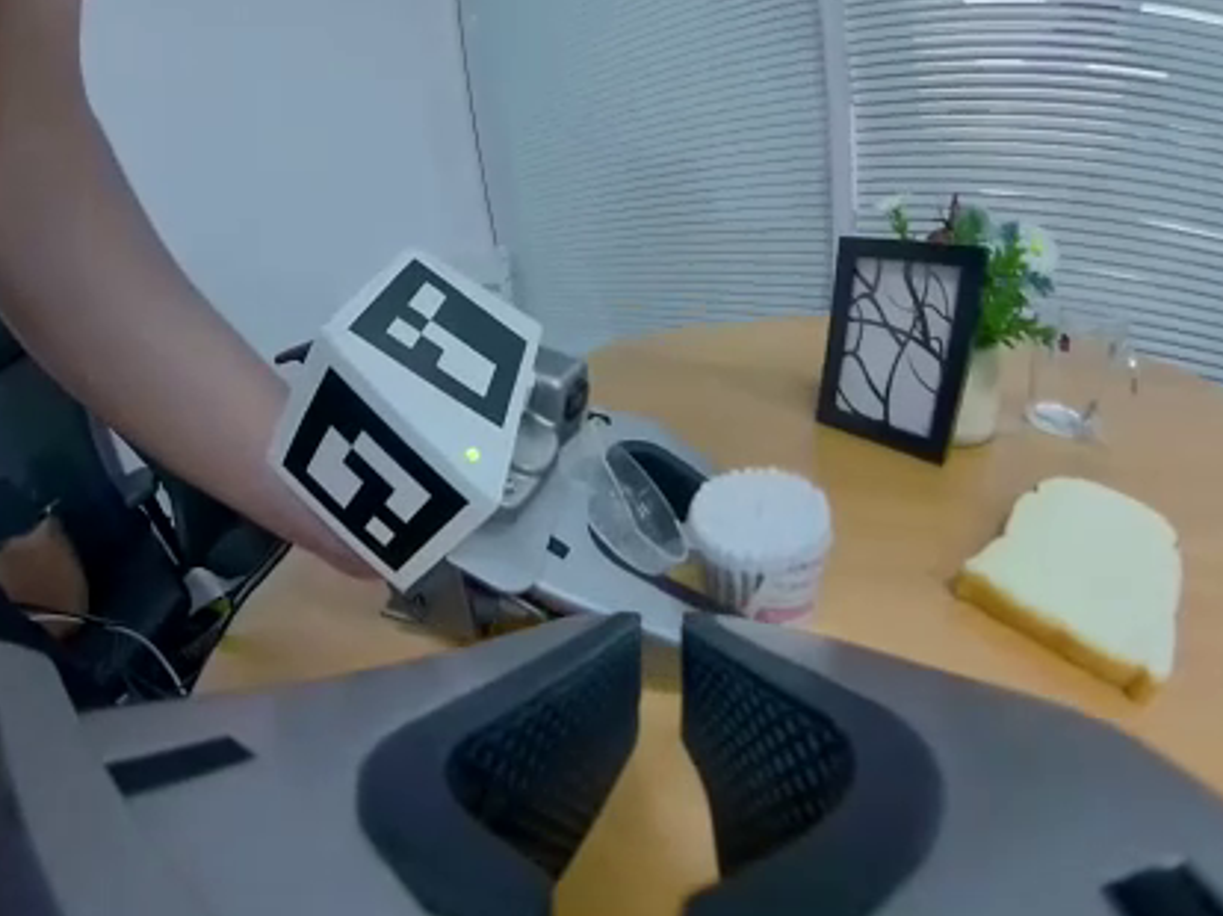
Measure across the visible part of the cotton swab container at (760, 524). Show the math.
True size ≈ 5.0 cm
Edges: (692, 545), (828, 545)
Apparent size = 828 - 692 = 136 px
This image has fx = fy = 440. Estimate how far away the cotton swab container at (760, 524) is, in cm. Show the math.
Distance = focal length * true size / apparent size = 440 * 5.0 / 136 = 16.2 cm
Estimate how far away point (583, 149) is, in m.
1.013
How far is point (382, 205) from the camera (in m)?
1.184
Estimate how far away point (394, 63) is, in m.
1.033
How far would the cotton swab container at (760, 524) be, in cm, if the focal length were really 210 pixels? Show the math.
Distance = focal length * true size / apparent size = 210 * 5.0 / 136 = 7.7 cm
